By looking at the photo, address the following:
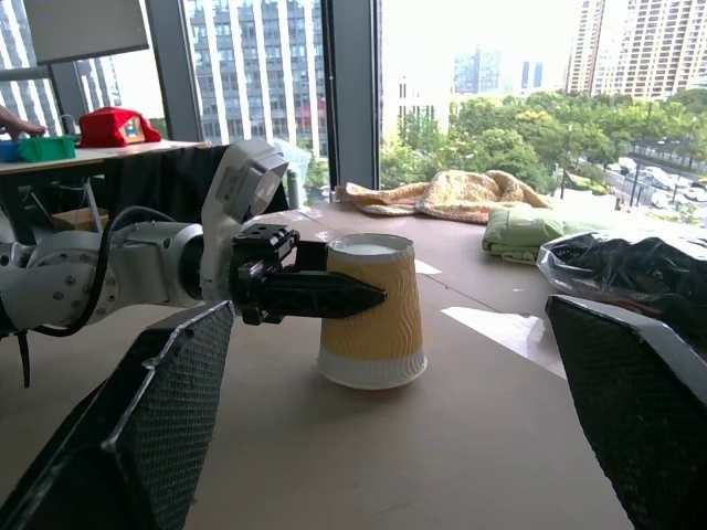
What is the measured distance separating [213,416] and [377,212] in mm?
626

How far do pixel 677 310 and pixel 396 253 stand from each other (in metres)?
0.224

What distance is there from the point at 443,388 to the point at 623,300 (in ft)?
0.556

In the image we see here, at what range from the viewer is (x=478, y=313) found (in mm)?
383

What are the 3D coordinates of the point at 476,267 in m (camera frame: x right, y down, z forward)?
(0.143, 0.004, 0.483)

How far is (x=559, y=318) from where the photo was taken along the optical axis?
9.4cm

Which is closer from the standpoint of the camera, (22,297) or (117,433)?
(117,433)

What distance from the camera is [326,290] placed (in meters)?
0.261

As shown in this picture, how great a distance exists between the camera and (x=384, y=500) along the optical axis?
21.0 centimetres

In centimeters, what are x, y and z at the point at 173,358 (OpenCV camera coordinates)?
(-2.9, 1.6, 7.3)

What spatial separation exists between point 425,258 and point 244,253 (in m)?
0.287

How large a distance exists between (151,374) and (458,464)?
0.204 meters

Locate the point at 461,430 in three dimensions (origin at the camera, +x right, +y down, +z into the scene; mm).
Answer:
(66, 95, 251)

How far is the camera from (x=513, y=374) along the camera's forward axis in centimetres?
29.6

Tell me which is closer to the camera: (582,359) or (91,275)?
(582,359)

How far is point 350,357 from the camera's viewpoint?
0.278m

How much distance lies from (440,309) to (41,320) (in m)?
0.303

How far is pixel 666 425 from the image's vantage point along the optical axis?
0.065 metres

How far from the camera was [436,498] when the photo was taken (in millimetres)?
210

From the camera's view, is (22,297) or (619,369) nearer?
(619,369)

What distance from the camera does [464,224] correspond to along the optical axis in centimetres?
63.8

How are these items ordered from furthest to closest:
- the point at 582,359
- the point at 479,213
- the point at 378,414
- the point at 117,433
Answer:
the point at 479,213 → the point at 378,414 → the point at 582,359 → the point at 117,433

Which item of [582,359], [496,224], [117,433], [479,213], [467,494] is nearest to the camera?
[117,433]
